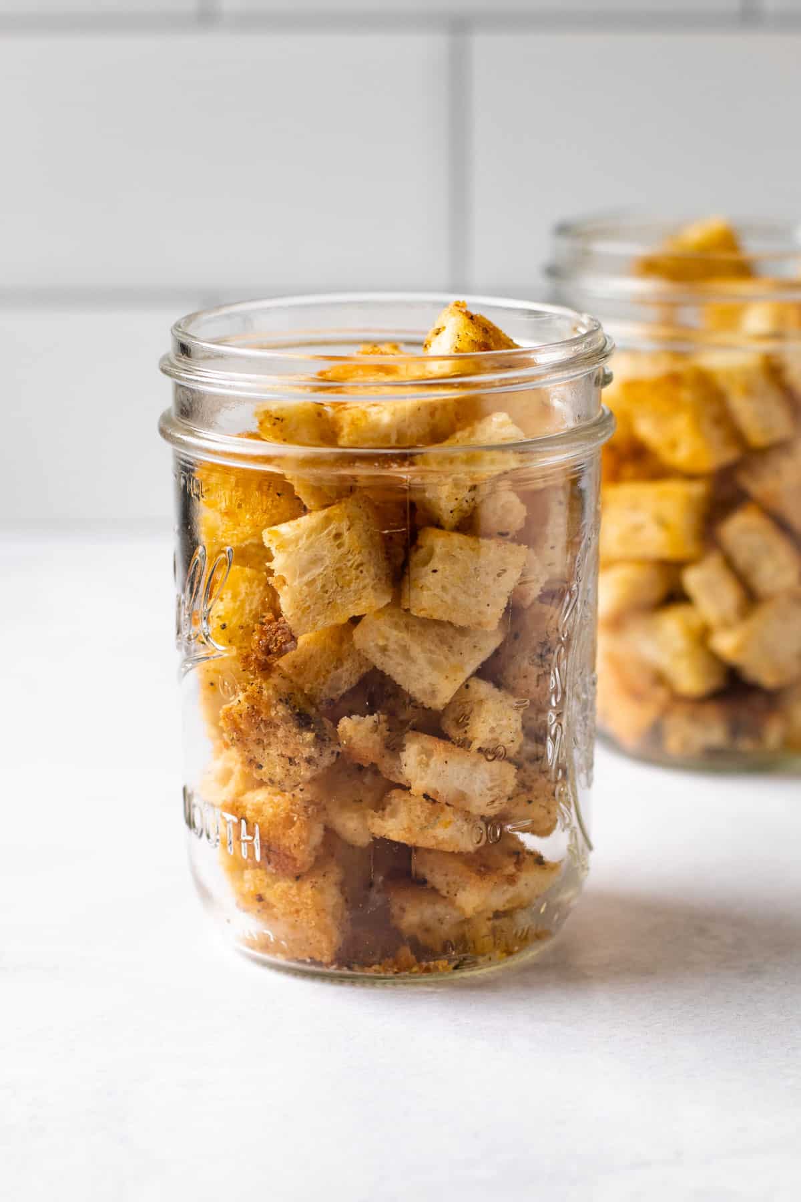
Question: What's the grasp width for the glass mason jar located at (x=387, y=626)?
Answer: Something like 8 cm.

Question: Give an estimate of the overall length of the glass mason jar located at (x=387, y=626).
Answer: Roughly 13 cm at its longest.

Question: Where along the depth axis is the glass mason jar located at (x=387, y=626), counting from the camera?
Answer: It's roughly 41 cm from the lens.

